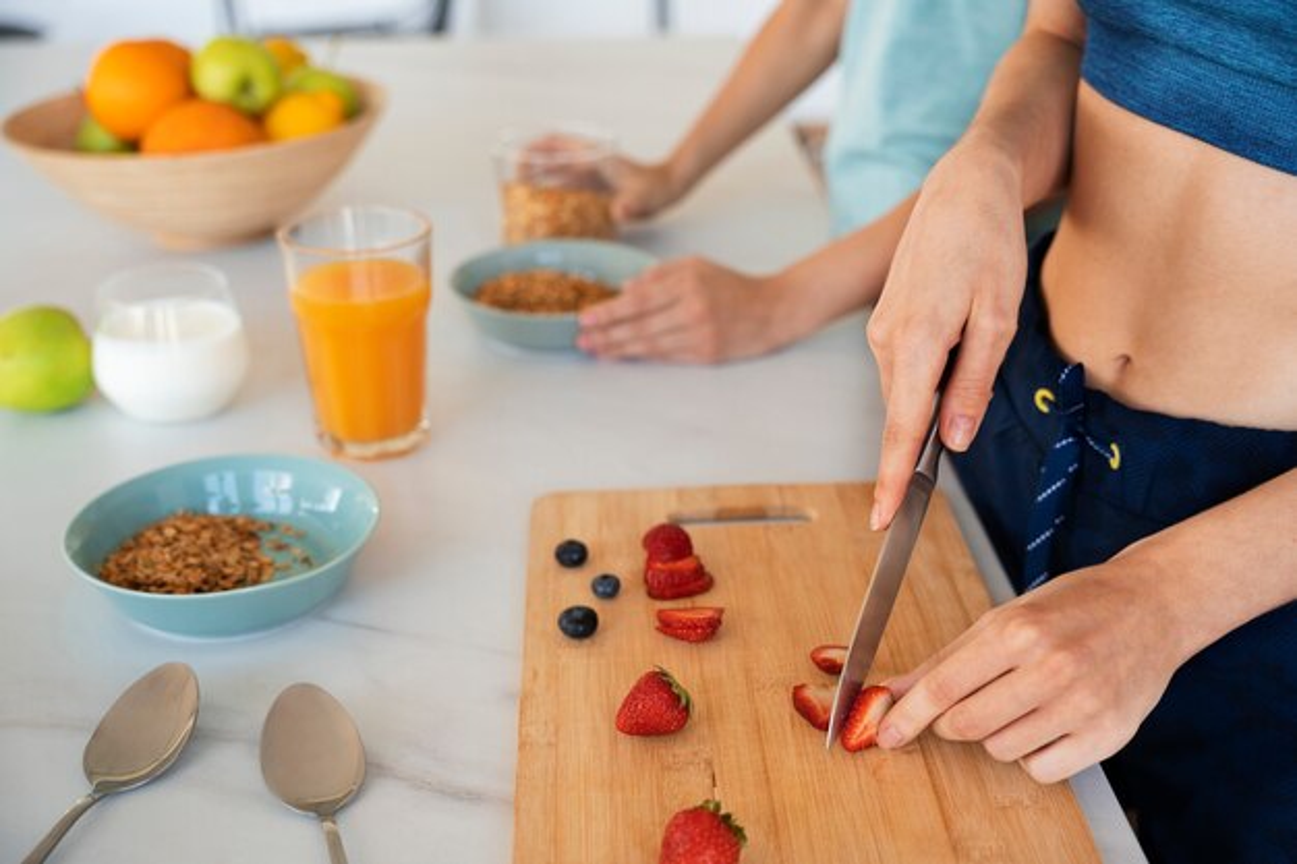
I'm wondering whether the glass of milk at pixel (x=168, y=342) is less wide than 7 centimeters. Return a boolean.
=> false
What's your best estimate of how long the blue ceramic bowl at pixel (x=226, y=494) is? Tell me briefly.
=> Probably 16.2 centimeters.
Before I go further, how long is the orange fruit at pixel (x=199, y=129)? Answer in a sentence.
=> I make the orange fruit at pixel (x=199, y=129) about 7.4 centimeters.
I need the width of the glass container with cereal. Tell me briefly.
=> Approximately 8.7 centimeters.
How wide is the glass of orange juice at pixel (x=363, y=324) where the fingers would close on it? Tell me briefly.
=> The glass of orange juice at pixel (x=363, y=324): about 7.1 centimeters.
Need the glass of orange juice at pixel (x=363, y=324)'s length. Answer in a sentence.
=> It comes to about 14.0 centimeters.
